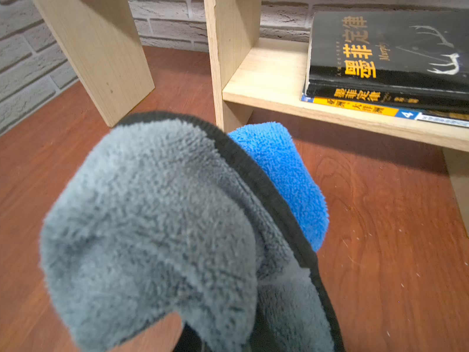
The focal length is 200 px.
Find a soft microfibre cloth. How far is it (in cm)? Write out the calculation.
Location: (265, 140)
Edges: (252, 124), (327, 226)
Span in pixels = √((327 - 252)² + (226 - 124)²) = 127 px
Physical span ≈ 6.0 cm
Depth = focal length · physical span / span in pixels = 200 · 6.0 / 127 = 9.4 cm
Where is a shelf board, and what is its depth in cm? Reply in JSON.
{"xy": [265, 84], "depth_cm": 23.3}
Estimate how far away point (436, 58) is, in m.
0.189
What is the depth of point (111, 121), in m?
0.401
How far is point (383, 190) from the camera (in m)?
0.292
